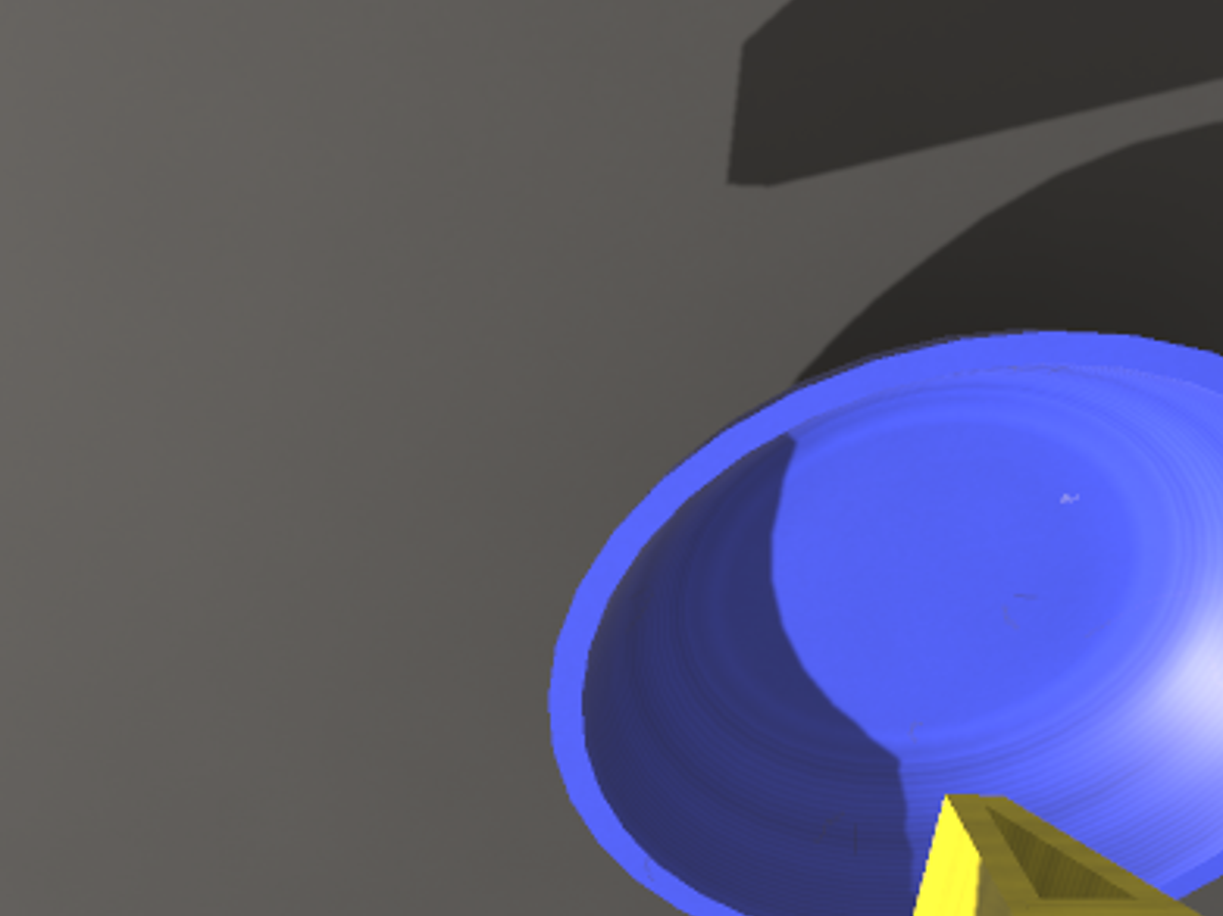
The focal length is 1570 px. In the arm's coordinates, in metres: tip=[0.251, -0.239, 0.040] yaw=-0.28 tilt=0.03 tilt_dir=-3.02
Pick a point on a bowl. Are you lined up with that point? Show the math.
Bowl: pixel (977, 629)
Going straight down, the gripper lands at: (376, 414)
Gap right in the image ≈ 0.062 m
Gap up in the image ≈ -0.023 m
Image right, in the arm's axes = (cos(yaw), sin(yaw)) = (cos(-0.28), sin(-0.28)) = (0.961, -0.276)
Image up, in the arm's axes = (-sin(yaw), cos(yaw)) = (0.276, 0.961)
Move = gap right × image right + gap up × image up = 0.062 × (0.961, -0.276) + (-0.023) × (0.276, 0.961) = (0.053, -0.039) m
Goal = tip + move = (0.251, -0.239) + (0.053, -0.039) = (0.304, -0.278) m
Length of the move = √(0.053² + (-0.039)²) = 0.066 m
Lined up (within 0.02 m)? 0.066 ≥ 0.02, so no
